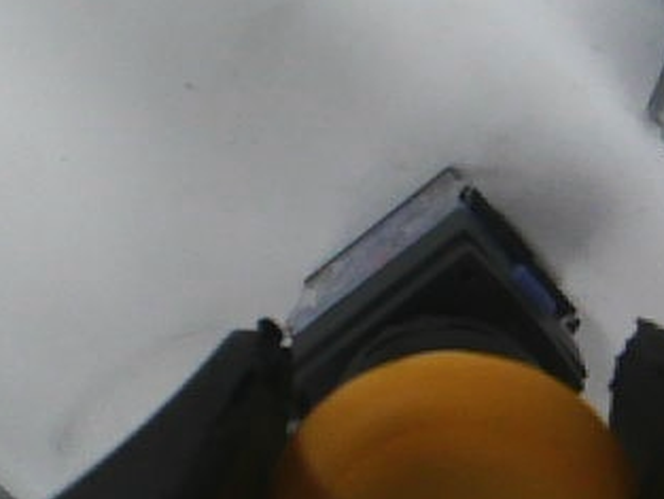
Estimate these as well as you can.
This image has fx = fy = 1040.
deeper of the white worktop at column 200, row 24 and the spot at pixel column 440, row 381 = white worktop at column 200, row 24
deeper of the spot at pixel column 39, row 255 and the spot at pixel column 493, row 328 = spot at pixel column 39, row 255
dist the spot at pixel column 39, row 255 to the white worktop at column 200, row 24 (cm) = 5
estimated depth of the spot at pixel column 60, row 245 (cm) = 18
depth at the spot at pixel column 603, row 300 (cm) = 18
